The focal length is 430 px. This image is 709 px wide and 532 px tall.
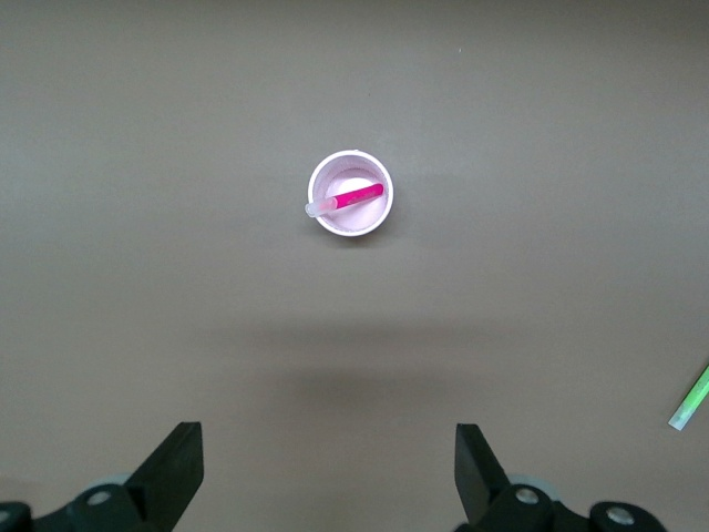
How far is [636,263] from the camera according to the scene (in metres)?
0.54

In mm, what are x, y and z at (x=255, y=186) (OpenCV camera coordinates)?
(-132, -108, 551)

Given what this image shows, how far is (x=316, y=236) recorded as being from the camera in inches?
21.82

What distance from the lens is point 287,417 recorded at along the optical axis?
579 mm

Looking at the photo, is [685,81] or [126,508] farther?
[685,81]

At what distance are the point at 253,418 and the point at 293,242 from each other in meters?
0.25

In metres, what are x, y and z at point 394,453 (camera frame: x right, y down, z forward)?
(0.050, 0.247, 0.578)

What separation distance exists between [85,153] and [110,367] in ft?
0.94

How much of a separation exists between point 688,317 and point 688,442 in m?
0.17

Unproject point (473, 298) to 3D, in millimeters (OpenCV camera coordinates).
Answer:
(149, 36, 554)

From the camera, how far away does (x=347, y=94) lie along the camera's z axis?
1.757 ft

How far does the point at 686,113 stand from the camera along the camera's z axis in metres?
0.52

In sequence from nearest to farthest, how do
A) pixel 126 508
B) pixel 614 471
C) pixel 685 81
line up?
pixel 126 508 → pixel 685 81 → pixel 614 471

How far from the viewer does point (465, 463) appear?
134 mm

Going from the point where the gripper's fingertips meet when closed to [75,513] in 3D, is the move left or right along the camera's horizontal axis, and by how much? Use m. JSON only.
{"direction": "left", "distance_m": 0.055}

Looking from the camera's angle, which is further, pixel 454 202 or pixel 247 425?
pixel 247 425

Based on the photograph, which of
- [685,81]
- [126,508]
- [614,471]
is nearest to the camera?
[126,508]

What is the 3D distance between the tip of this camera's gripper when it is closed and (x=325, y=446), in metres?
0.45

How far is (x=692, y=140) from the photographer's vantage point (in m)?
0.52

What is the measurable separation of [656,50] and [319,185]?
441mm

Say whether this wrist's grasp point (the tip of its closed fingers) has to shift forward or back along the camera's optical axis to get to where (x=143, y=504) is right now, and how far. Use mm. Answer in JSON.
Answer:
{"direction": "back", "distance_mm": 52}

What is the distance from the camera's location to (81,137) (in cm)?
55.3

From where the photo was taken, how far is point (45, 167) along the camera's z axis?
559mm

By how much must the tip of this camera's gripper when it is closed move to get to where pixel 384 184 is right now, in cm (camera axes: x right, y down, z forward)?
(4.1, -16.2, 33.1)

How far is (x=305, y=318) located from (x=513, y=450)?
1.081ft

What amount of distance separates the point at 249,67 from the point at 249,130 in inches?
3.07

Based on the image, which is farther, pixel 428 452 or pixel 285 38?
pixel 428 452
